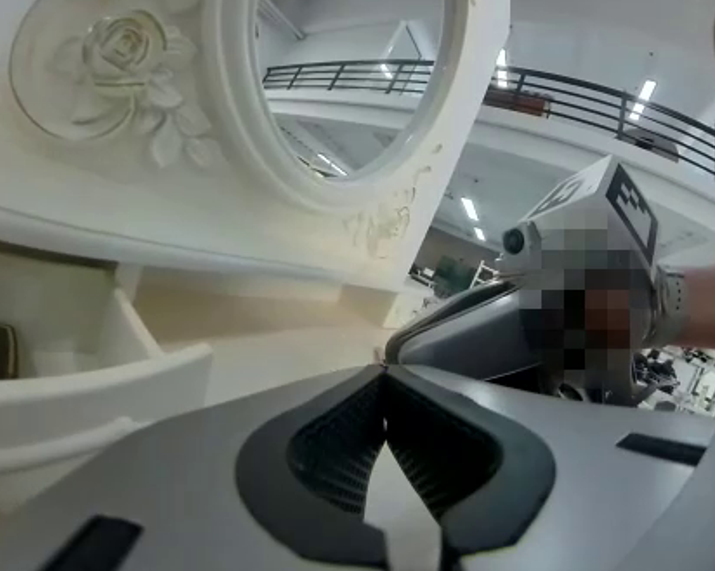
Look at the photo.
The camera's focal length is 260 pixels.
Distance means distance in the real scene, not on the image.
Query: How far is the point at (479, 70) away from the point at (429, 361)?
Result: 35.3 inches
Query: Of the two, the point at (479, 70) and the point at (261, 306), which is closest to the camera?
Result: the point at (261, 306)
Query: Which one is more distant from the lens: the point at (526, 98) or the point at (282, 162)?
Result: the point at (526, 98)
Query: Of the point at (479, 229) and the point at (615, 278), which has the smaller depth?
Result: the point at (615, 278)
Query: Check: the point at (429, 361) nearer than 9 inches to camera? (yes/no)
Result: yes
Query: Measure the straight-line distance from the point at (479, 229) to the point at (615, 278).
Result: 201.6 inches
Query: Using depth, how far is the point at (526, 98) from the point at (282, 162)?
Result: 139.6 inches
